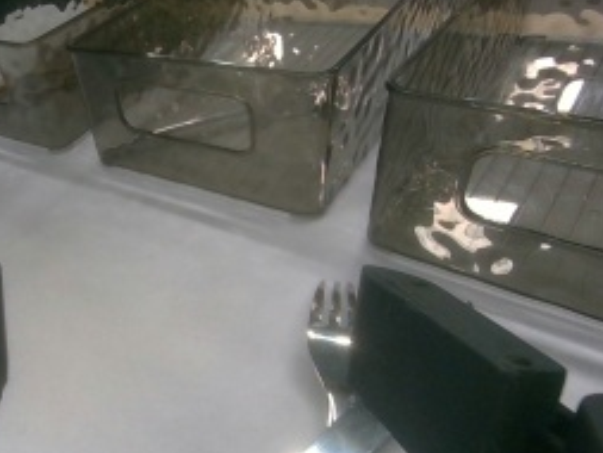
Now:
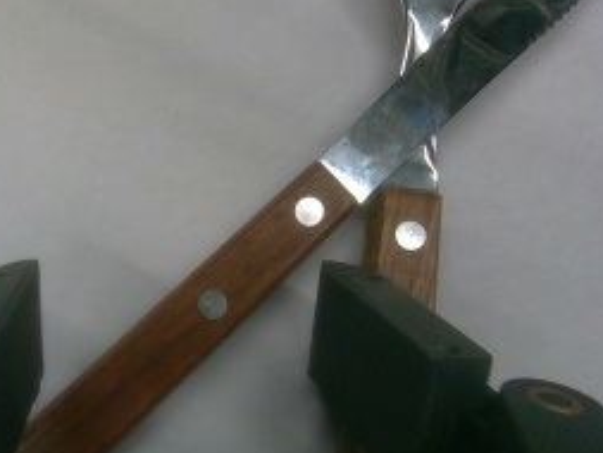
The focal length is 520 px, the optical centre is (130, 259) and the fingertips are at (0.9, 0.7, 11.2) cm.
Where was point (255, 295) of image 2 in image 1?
out of view
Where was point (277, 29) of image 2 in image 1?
[247, 394]
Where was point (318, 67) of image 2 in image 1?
[275, 421]
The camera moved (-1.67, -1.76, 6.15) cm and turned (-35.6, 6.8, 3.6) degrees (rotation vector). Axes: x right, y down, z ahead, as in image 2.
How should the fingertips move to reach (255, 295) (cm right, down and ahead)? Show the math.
Match in image 1: out of view, so can't triangulate
Estimated depth ≈ 10.5 cm
Right of the camera = (x − centre x) × depth / focal length = (255 − 130) × 10.5 / 520 = 2.5 cm
Down from the camera = (y − centre y) × depth / focal length = (295 − 259) × 10.5 / 520 = 0.7 cm
From the fingertips = (right, down, depth) − fingertips = (2.5, 0.7, 10.5) − (0.9, 0.7, 11.2) = (1.6, 0.0, -0.7) cm
Between the fingers? yes
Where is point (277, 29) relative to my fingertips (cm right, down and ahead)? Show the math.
Match in image 1: (247, 394)
Lens distortion: small
With the camera's turn undone = (247, 394) rotated by (35.6, -6.8, -3.6) degrees = (183, 53)
Parallax in x = 183 − 277 = -94 px
Pixels from centre = 183 − 130 = 53 px
Depth = (focal length × move right − pixels from centre × move ahead) / parallax = (520 × (-1.67) − 53 × 6.15) / (-94) = (-868.4 − 325.95) / (-94) = -1194.35 / (-94) = 12.7 cm
Right of the camera = (x − centre x) × depth / focal length = (277 − 130) × 12.7 / 520 = 3.6 cm
Down from the camera = (y − centre y) × depth / focal length = (29 − 259) × 12.7 / 520 = -5.6 cm
From the fingertips = (right, down, depth) − fingertips = (3.6, -5.6, 12.7) − (0.9, 0.7, 11.2) = (2.7, -6.3, 1.5) cm
Between the fingers? no
